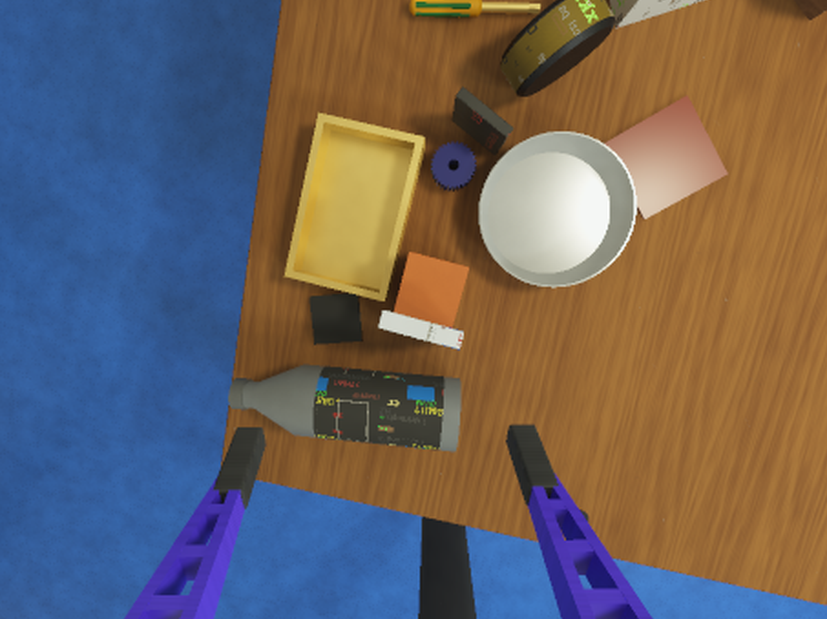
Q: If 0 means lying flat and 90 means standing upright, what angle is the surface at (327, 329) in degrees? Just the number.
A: 0
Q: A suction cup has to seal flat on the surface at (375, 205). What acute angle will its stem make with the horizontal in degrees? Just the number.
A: 90
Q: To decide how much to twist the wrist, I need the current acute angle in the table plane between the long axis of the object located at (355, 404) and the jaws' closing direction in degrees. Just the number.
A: 4
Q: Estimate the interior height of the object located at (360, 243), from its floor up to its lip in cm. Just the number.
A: 2.9
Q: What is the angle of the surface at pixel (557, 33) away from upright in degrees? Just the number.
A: 73
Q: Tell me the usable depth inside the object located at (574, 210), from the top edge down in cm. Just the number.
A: 2.7
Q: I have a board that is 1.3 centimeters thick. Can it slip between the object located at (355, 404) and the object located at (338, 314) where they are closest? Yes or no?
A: yes
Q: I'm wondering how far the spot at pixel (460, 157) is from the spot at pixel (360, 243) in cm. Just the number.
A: 12.2
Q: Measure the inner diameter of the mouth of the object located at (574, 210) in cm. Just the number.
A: 13.0
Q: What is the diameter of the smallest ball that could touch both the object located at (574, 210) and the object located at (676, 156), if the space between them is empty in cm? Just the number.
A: 1.6
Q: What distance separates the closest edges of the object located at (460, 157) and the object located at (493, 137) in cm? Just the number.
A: 1.3
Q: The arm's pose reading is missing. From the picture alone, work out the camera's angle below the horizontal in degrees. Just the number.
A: 83
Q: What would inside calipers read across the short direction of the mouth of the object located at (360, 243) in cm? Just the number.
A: 8.3
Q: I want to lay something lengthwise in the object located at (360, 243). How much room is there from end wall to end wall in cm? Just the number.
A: 13.6
